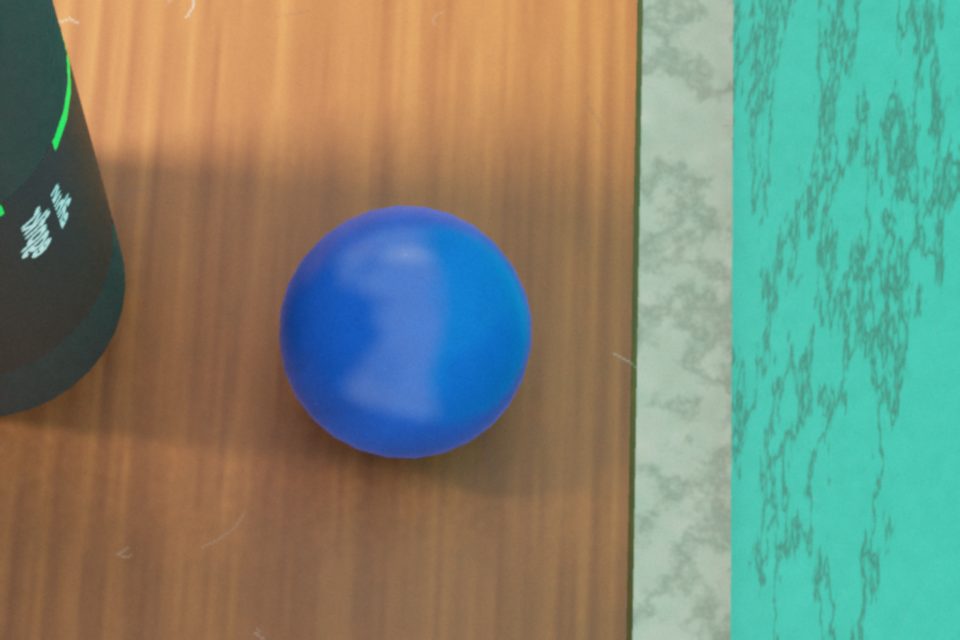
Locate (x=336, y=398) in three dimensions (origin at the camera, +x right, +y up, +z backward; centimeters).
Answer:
(-3.7, -2.0, -59.3)

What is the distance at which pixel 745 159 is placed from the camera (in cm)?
144.1

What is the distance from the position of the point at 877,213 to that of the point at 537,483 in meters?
0.458

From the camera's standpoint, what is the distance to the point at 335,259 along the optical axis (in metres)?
0.594

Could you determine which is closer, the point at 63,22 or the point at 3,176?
the point at 3,176

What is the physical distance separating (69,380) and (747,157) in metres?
0.855

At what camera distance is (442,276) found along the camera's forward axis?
588mm

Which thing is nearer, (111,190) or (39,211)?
(39,211)

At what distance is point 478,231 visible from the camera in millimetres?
611

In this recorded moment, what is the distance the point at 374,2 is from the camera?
2.227 feet

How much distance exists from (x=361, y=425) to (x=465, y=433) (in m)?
0.028

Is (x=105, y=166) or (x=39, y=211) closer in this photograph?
(x=39, y=211)

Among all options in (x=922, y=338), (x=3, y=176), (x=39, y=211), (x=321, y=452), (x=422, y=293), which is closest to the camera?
(x=3, y=176)

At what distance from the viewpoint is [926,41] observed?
0.981 metres

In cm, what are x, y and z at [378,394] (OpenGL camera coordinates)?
(-2.6, -1.9, -58.7)

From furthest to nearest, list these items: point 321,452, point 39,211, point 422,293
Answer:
point 321,452 > point 422,293 > point 39,211

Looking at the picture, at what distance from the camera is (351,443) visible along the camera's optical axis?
1.993 feet

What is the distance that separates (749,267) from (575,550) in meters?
0.787

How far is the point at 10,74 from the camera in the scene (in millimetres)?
461

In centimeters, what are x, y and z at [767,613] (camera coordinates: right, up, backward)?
(15.9, -16.2, -128.5)

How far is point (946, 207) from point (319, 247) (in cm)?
40.0

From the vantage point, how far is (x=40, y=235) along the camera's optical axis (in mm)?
530

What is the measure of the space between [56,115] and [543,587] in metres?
0.208
